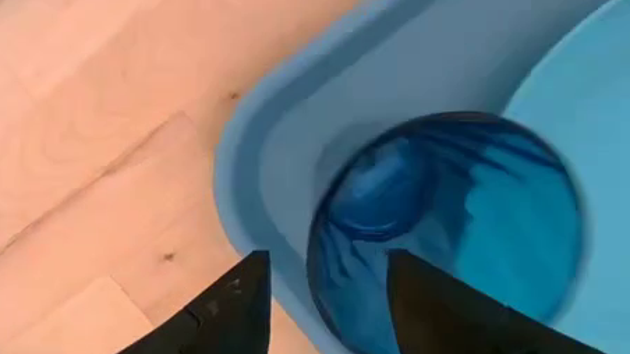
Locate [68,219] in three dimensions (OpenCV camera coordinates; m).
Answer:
(-0.131, 0.023, 0.231)

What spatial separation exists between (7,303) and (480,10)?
0.963 ft

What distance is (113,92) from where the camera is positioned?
0.221 meters

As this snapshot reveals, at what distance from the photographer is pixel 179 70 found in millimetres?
222

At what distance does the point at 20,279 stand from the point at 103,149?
0.088 metres

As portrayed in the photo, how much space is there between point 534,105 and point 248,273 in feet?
0.623

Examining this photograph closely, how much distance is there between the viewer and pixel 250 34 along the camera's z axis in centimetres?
22.3

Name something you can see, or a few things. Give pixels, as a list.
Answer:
- cup [445,227]

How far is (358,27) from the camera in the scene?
0.206 m

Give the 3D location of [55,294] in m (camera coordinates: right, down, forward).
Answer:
(-0.144, 0.065, 0.237)

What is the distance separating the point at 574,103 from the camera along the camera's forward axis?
0.773 feet

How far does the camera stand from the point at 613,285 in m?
0.260

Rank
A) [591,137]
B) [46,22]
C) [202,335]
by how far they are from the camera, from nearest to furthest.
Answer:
[202,335] < [46,22] < [591,137]

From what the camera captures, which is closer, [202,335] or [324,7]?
[202,335]

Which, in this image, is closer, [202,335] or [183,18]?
[202,335]

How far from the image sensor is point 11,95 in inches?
8.53

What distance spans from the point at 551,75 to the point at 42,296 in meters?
0.286

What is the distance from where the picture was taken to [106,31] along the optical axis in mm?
216
